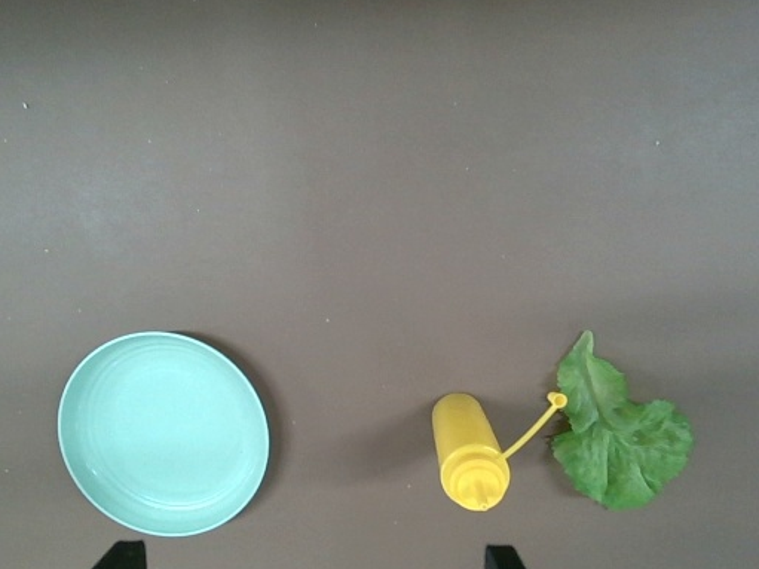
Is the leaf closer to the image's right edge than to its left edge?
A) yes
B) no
A
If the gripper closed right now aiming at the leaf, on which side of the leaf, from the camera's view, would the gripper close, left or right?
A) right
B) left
B
